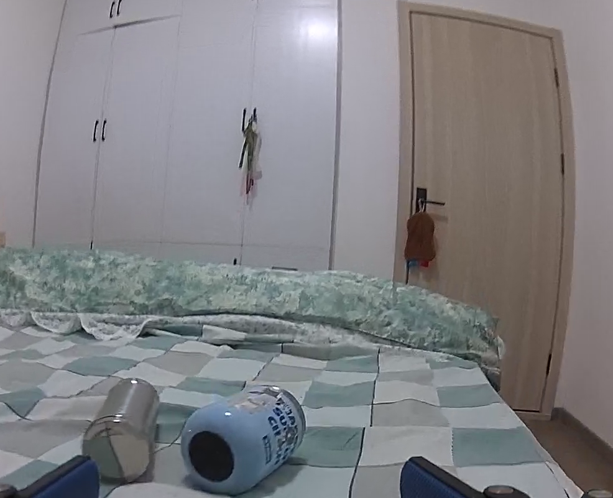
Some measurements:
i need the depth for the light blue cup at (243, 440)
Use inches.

That's 13.5 in.

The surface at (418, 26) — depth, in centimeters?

221.1 cm or so.

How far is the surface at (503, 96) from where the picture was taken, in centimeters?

It's roughly 214.8 cm from the lens.

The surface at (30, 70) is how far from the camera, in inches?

89.4 in, roughly.

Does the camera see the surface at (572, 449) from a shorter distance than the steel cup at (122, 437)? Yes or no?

no

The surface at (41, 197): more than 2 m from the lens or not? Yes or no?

yes

